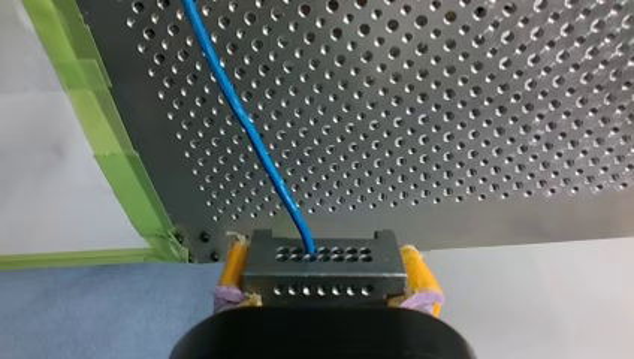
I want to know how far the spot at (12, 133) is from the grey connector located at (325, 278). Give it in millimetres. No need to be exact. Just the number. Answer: 425
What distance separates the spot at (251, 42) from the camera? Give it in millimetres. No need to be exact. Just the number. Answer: 340
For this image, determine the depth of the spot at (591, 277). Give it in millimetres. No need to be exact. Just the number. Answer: 693
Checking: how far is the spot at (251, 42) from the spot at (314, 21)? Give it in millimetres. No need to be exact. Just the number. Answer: 50
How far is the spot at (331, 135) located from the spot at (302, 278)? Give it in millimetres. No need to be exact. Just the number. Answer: 286
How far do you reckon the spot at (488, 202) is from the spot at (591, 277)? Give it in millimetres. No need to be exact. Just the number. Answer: 393
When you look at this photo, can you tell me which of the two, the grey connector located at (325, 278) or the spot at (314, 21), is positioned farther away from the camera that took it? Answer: spot at (314, 21)
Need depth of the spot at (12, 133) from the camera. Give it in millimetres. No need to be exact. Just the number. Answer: 417
